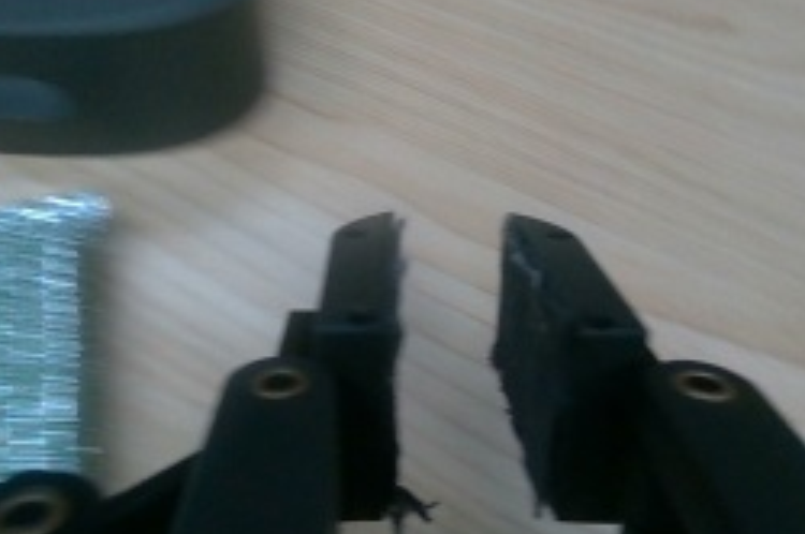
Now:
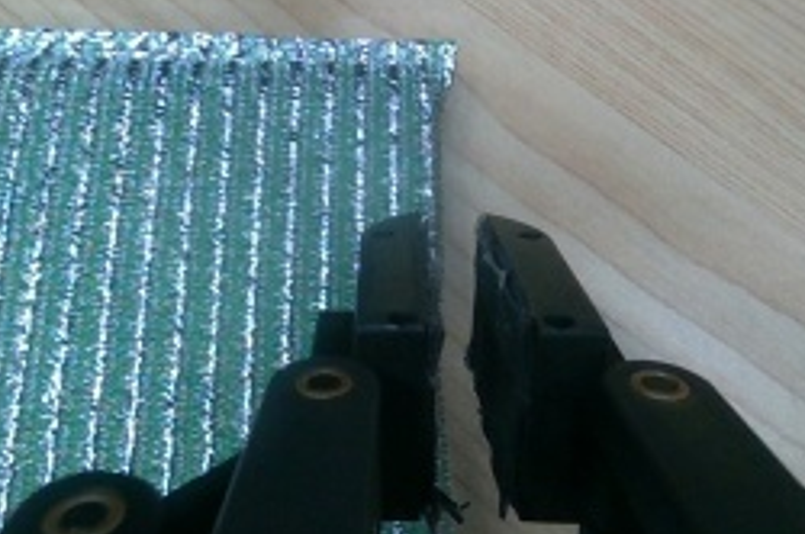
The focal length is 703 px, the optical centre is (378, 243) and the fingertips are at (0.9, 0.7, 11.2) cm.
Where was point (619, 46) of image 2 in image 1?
[525, 147]
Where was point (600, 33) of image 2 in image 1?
[506, 140]
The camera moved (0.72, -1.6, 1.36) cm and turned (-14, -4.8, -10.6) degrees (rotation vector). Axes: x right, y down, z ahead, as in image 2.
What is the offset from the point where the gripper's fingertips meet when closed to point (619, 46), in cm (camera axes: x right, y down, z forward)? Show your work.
In image 1: (525, 147)
Lens distortion: small
Corrected for the turn = (525, 147) rotated by (14, 4.8, 10.6) degrees = (632, -3)
Disparity in y = -3 - 46 = -49 px
Pixels from centre = -3 - 243 = -246 px
Depth = (focal length * move down - pixels from centre * move ahead) / disparity = (703 * (-1.6) - (-246) * 1.36) / (-49) = (-1124.8 - (-334.56)) / (-49) = -790.24 / (-49) = 16.1 cm
Right of the camera = (x - centre x) * depth / focal length = (619 - 378) * 16.1 / 703 = 5.5 cm
Down from the camera = (y - centre y) * depth / focal length = (46 - 243) * 16.1 / 703 = -4.5 cm
From the fingertips = (right, down, depth) - fingertips = (5.5, -4.5, 16.1) - (0.9, 0.7, 11.2) = (4.6, -5.2, 4.9) cm
Between the fingers? no
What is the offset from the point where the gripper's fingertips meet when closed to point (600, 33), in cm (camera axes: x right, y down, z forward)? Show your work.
In image 1: (506, 140)
Lens distortion: small
Corrected for the turn = (506, 140) rotated by (14, 4.8, 10.6) degrees = (614, -15)
Disparity in y = -15 - 33 = -48 px
Pixels from centre = -15 - 243 = -258 px
Depth = (focal length * move down - pixels from centre * move ahead) / disparity = (703 * (-1.6) - (-258) * 1.36) / (-48) = (-1124.8 - (-350.88)) / (-48) = -773.92 / (-48) = 16.1 cm
Right of the camera = (x - centre x) * depth / focal length = (600 - 378) * 16.1 / 703 = 5.1 cm
Down from the camera = (y - centre y) * depth / focal length = (33 - 243) * 16.1 / 703 = -4.8 cm
From the fingertips = (right, down, depth) - fingertips = (5.1, -4.8, 16.1) - (0.9, 0.7, 11.2) = (4.2, -5.5, 4.9) cm
Between the fingers? no
